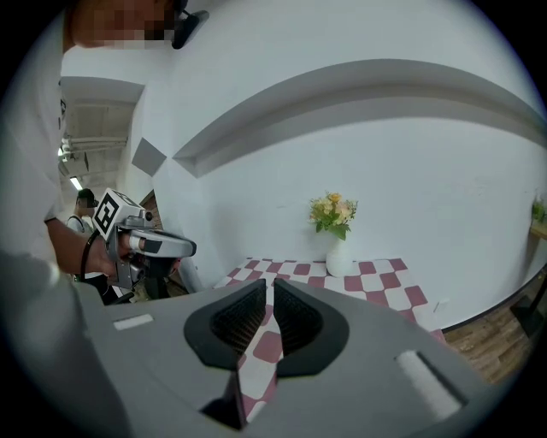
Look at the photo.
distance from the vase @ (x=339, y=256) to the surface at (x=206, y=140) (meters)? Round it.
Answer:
approx 0.85 m
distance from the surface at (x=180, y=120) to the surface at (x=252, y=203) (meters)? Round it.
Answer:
approx 0.66 m
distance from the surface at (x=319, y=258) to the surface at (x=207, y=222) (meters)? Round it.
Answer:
approx 0.77 m
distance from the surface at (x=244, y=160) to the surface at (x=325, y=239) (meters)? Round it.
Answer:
approx 0.56 m
